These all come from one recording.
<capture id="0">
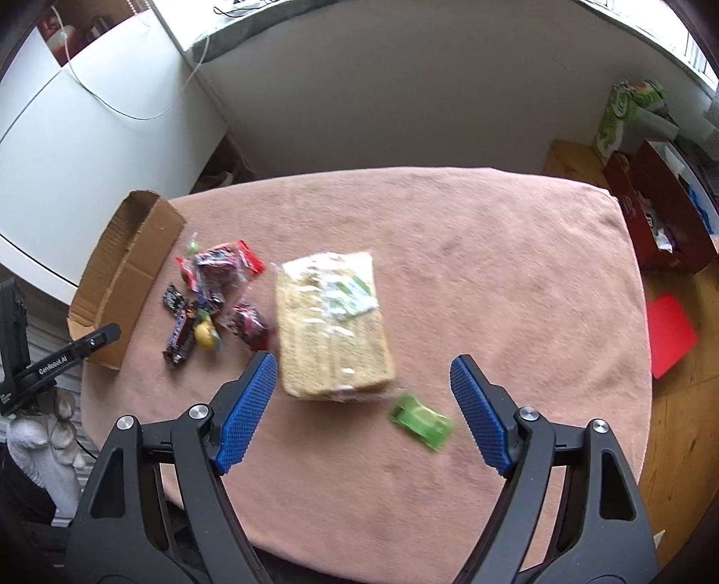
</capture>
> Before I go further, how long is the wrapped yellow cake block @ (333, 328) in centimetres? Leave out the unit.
10.8
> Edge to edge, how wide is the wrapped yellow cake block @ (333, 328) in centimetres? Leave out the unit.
7.4
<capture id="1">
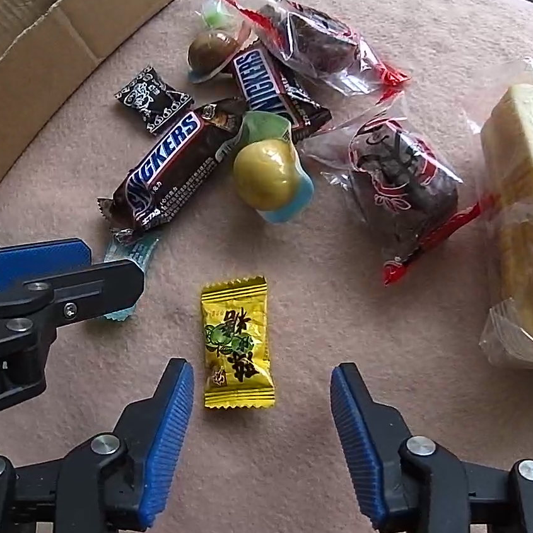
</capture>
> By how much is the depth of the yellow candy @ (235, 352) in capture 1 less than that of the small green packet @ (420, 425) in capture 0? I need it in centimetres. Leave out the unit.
4.8
